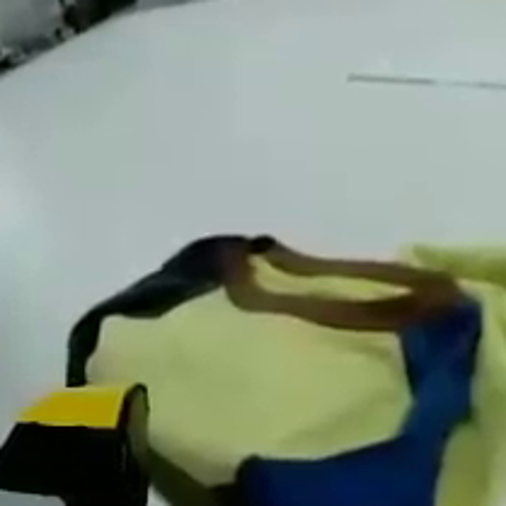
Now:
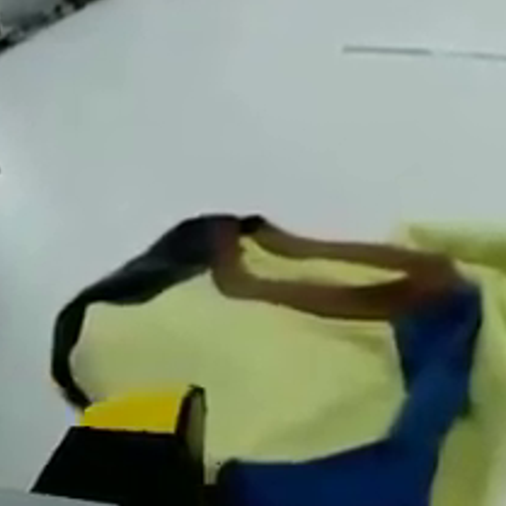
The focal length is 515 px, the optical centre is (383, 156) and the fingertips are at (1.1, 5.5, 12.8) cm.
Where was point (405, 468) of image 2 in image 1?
[411, 467]
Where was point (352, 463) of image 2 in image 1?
[363, 461]
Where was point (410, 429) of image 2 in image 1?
[416, 431]
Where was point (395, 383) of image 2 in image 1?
[402, 389]
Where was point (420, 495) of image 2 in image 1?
[425, 492]
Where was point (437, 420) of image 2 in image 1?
[441, 424]
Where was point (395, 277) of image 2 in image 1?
[401, 292]
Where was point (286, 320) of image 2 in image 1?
[299, 332]
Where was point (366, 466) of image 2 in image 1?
[376, 464]
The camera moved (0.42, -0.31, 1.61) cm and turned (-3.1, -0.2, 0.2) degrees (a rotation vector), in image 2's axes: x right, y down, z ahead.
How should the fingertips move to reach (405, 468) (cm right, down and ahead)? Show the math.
Match in image 1: (411, 467)
Lens distortion: significant, but it mostly cancels in the depth
Corrected for the turn = (411, 467) rotated by (3.1, 0.2, -0.2) degrees = (413, 430)
Disparity in y = 430 - 468 = -38 px
Pixels from centre = 430 - 156 = 274 px
Depth = (focal length * move down - pixels from centre * move ahead) / disparity = (515 * (-0.31) - 274 * 1.61) / (-38) = (-159.65 - 441.14) / (-38) = -600.79 / (-38) = 15.8 cm
Right of the camera ≈ 0.8 cm
Down from the camera ≈ 11.0 cm
From the fingertips = (right, down, depth) - fingertips = (0.8, 11.0, 15.8) - (1.1, 5.5, 12.8) = (-0.3, 5.5, 3.0) cm
If I closed now, would that point be between the fingertips? no
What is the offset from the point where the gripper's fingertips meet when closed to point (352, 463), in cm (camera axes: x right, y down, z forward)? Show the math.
Match in image 1: (363, 461)
Lens distortion: significant, but it mostly cancels in the depth
Corrected for the turn = (363, 461) rotated by (3.1, 0.2, -0.2) degrees = (366, 425)
Disparity in y = 425 - 463 = -38 px
Pixels from centre = 425 - 156 = 269 px
Depth = (focal length * move down - pixels from centre * move ahead) / disparity = (515 * (-0.31) - 269 * 1.61) / (-38) = (-159.65 - 433.09) / (-38) = -592.74 / (-38) = 15.6 cm
Right of the camera ≈ -1.1 cm
Down from the camera ≈ 10.7 cm
From the fingertips = (right, down, depth) - fingertips = (-1.1, 10.7, 15.6) - (1.1, 5.5, 12.8) = (-2.2, 5.2, 2.8) cm
If I closed now, would that point be between the fingertips? no
